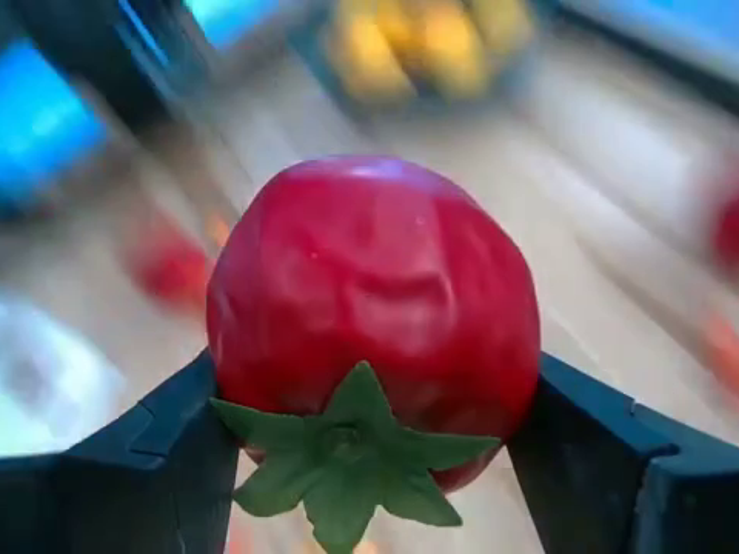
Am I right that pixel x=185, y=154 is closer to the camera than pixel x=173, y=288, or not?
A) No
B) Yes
A
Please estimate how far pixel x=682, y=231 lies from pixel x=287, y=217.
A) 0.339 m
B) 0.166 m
A
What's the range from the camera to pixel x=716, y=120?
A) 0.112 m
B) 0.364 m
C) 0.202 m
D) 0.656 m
B
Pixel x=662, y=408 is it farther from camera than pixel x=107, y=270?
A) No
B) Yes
A
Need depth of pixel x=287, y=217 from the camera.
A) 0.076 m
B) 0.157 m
A
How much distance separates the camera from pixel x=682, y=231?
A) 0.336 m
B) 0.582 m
A
